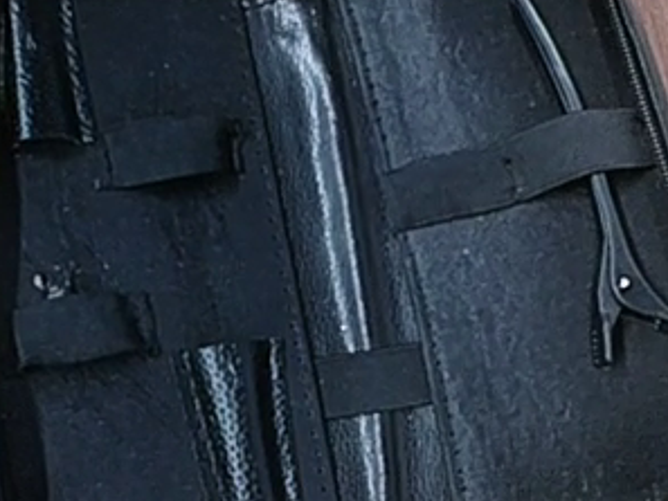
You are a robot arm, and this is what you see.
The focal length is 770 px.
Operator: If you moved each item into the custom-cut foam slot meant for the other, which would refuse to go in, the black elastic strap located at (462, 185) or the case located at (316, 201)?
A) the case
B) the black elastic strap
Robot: A)
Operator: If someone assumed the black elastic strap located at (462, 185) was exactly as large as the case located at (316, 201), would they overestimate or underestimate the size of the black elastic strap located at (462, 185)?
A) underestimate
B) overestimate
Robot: B)
